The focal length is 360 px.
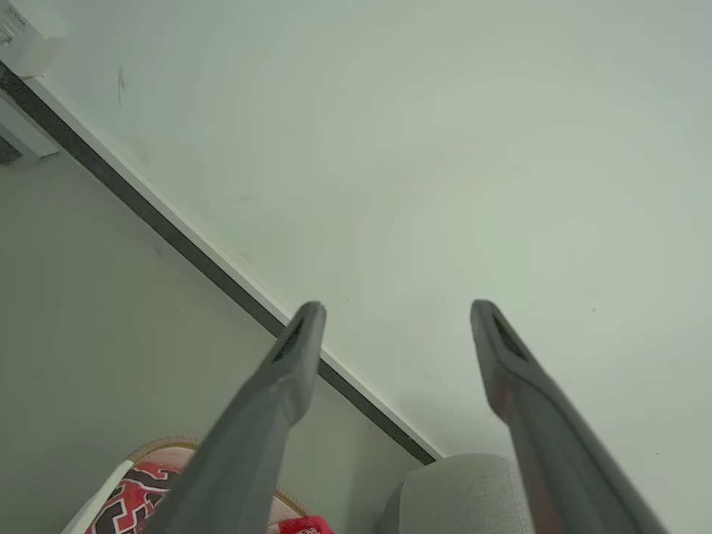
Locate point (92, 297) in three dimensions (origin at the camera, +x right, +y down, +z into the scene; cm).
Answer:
(-40.5, 4.8, 58.1)

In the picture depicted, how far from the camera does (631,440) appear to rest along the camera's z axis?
2.793 ft

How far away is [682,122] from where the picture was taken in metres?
0.532

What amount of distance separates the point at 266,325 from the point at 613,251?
2.398ft

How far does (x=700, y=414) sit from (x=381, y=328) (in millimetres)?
838

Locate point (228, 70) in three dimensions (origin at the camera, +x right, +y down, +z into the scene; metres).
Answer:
(-0.201, -0.314, 0.601)

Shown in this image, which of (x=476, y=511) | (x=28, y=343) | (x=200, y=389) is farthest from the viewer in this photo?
(x=200, y=389)

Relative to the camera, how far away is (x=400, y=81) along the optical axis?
0.573 metres

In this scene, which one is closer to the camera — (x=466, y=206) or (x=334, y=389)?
(x=466, y=206)

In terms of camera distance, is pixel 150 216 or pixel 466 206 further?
pixel 150 216

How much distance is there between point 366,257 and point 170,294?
0.372 metres

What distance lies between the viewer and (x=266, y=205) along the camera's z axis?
0.697 metres

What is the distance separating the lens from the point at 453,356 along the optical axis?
31.63 inches

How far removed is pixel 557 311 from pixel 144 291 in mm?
794

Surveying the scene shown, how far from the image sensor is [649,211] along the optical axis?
0.601 meters

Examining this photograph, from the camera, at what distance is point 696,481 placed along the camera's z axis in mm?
896

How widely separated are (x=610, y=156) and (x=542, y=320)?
13.44 inches

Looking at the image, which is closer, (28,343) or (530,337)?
(28,343)

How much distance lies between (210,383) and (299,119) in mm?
481

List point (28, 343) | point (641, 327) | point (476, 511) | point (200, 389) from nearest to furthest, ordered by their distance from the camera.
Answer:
point (28, 343), point (476, 511), point (200, 389), point (641, 327)

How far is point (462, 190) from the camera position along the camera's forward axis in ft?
2.081

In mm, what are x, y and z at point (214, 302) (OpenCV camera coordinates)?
(-287, 74, 764)

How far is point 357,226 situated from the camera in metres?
0.692
